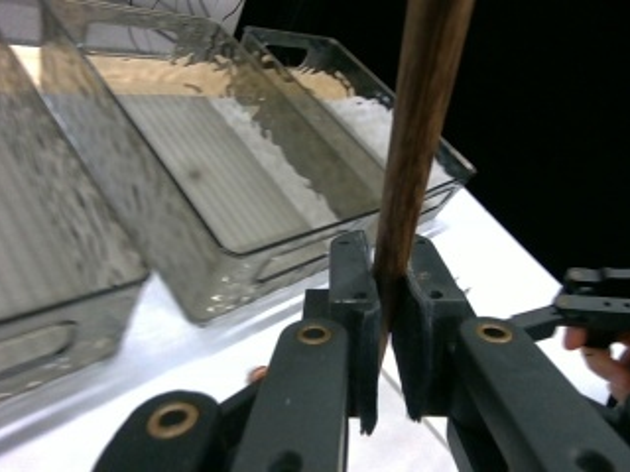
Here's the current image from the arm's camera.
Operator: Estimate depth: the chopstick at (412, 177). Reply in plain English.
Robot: In this image, the depth of the chopstick at (412, 177) is roughly 0.070m.
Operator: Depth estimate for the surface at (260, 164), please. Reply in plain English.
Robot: From where the picture was taken, the surface at (260, 164) is about 0.429m away.
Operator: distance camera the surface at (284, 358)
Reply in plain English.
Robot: The distance between the lens and the surface at (284, 358) is 0.065m.
